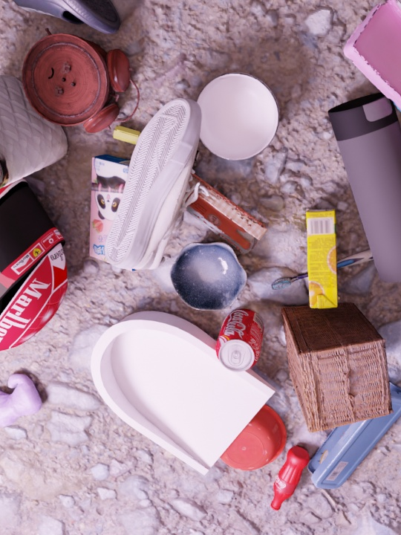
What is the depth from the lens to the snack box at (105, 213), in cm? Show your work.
Edge pixels: (111, 155), (98, 260)
Actual size across the line of sight ~ 15.2 cm
Size in the image = sqrt((111 - 98)**2 + (260 - 155)**2) = 106 px
Focal length ~ 680 px
Distance from the camera = focal length * actual size / size in the image = 680 * 15.2 / 106 = 97.5 cm
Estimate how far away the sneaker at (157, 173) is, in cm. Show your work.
Edge pixels: (182, 98), (132, 269)
Actual size across the line of sight ~ 24.1 cm
Size in the image = sqrt((182 - 132)**2 + (269 - 98)**2) = 178 px
Distance from the camera = focal length * actual size / size in the image = 680 * 24.1 / 178 = 92.1 cm
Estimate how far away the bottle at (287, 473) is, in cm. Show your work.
Edge pixels: (303, 447), (272, 508)
Actual size across the line of sight ~ 11.2 cm
Size in the image = sqrt((303 - 272)**2 + (508 - 447)**2) = 68 px
Distance from the camera = focal length * actual size / size in the image = 680 * 11.2 / 68 = 112.0 cm
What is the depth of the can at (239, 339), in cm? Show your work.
Edge pixels: (239, 308), (239, 371)
Actual size across the line of sight ~ 9.2 cm
Size in the image = 371 - 308 = 63 px
Distance from the camera = focal length * actual size / size in the image = 680 * 9.2 / 63 = 99.3 cm
